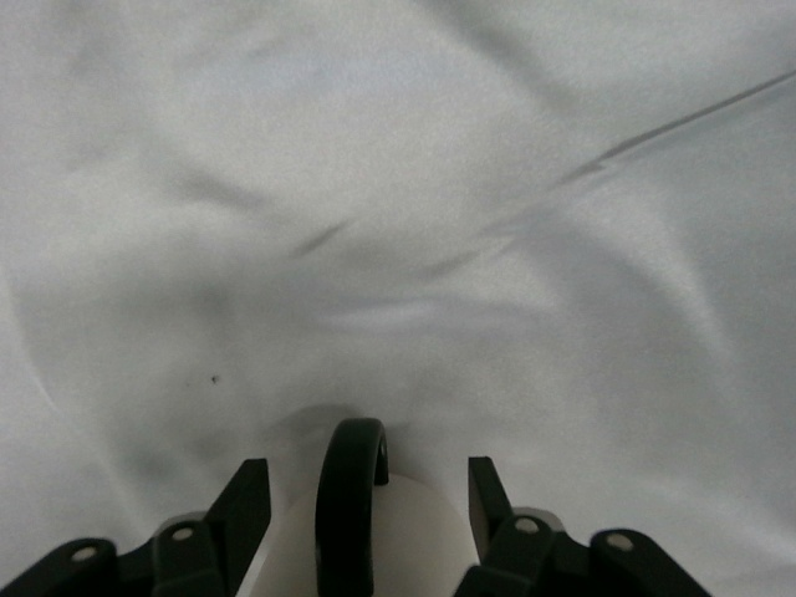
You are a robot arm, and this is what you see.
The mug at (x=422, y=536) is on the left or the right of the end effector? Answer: In the photo, the mug at (x=422, y=536) is found to the right of the gripper.
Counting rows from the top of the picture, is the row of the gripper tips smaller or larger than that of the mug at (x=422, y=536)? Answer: The row number is smaller for the gripper tips.
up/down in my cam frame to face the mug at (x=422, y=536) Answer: As shown by the wrist cam, the gripper reaches the mug at (x=422, y=536) in aim by moving down.
